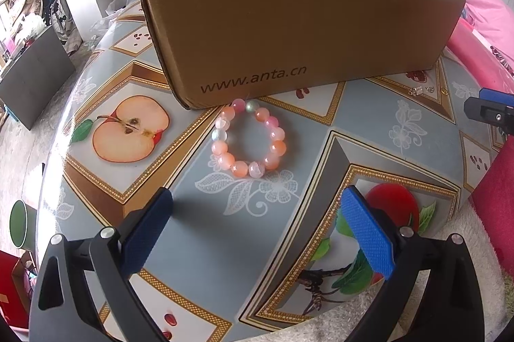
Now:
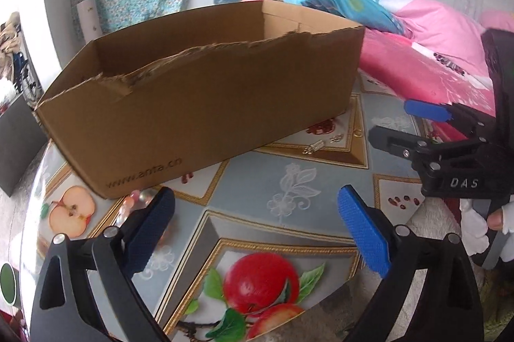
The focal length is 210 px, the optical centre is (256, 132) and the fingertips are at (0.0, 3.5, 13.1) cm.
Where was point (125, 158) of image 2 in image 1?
[250, 48]
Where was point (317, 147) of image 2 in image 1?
[418, 92]
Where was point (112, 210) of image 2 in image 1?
[198, 123]
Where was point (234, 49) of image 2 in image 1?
out of view
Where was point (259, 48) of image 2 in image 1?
out of view
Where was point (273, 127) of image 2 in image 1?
[391, 59]
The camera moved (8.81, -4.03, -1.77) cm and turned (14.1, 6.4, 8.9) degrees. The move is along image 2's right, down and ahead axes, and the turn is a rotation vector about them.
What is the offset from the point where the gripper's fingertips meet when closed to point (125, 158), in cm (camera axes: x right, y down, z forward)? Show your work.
Same point in image 1: (250, 48)
Lens distortion: too large to triangulate
Depth by eye ≈ 15.1 cm
Right of the camera ≈ -11.0 cm
Down from the camera ≈ 2.3 cm
From the fingertips = (right, down, depth) - fingertips = (-11.0, 2.3, 15.1) - (0.0, 3.5, 13.1) = (-11.0, -1.2, 2.0) cm
Between the fingers? no
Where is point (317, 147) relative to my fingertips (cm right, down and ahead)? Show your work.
Same point in image 1: (418, 92)
Lens distortion: too large to triangulate
Depth by eye ≈ 23.2 cm
Right of the camera ≈ 6.9 cm
Down from the camera ≈ 1.7 cm
From the fingertips = (right, down, depth) - fingertips = (6.9, 1.7, 23.2) - (0.0, 3.5, 13.1) = (6.9, -1.8, 10.1) cm
Between the fingers? no
